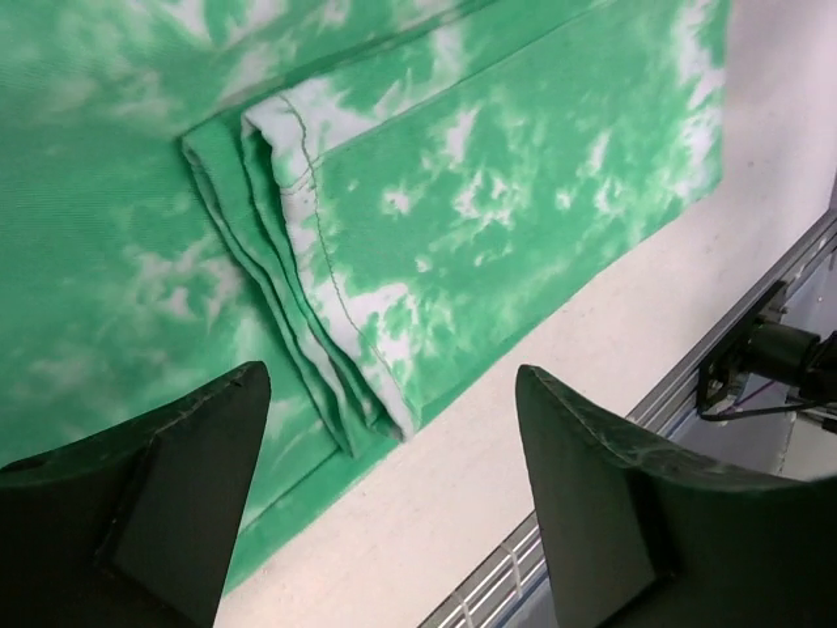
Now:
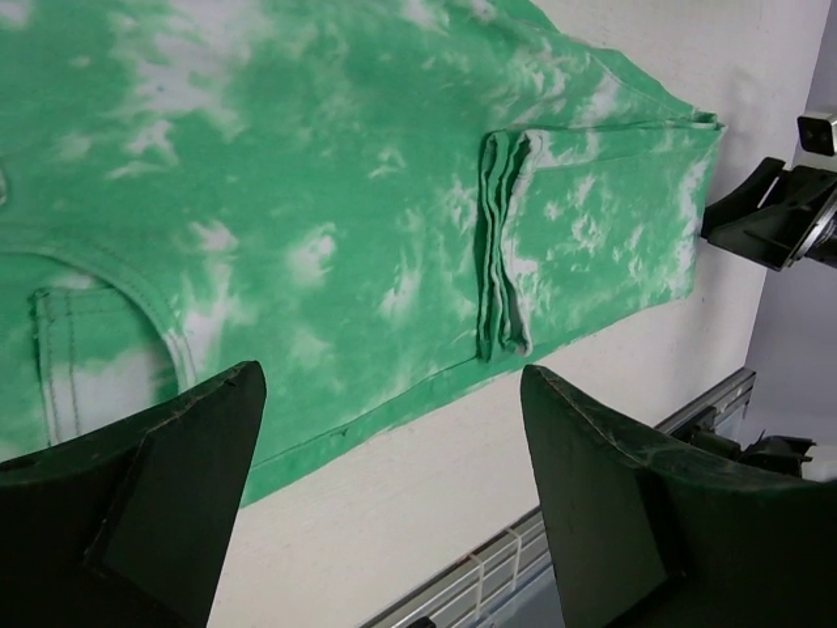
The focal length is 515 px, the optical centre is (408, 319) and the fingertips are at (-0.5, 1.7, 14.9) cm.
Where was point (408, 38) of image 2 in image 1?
out of view
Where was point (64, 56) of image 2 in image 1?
out of view
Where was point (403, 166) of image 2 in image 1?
out of view
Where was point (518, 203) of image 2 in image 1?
[313, 224]
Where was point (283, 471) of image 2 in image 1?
out of view
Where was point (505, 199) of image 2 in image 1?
[278, 232]
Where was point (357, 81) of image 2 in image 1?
out of view
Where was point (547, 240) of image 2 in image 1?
[408, 245]
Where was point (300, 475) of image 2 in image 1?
out of view
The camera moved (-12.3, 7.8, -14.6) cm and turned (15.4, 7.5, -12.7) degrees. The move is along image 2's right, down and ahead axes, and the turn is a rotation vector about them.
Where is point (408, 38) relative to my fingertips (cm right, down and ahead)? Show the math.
Match in image 1: out of view, so can't triangulate
Estimated depth ≈ 22.8 cm
Right of the camera = (x - centre x) × depth / focal length = (408 - 408) × 22.8 / 515 = 0.0 cm
Down from the camera = (y - centre y) × depth / focal length = (38 - 319) × 22.8 / 515 = -12.4 cm
From the fingertips = (right, down, depth) - fingertips = (0.0, -12.4, 22.8) - (-0.5, 1.7, 14.9) = (0.5, -14.1, 7.9) cm
Between the fingers? no
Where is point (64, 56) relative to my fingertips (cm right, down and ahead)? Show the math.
Match in image 1: out of view, so can't triangulate
Estimated depth ≈ 16.7 cm
Right of the camera ≈ -11.3 cm
Down from the camera ≈ -8.6 cm
From the fingertips = (right, down, depth) - fingertips = (-11.3, -8.6, 16.7) - (-0.5, 1.7, 14.9) = (-10.8, -10.3, 1.8) cm
Between the fingers? no
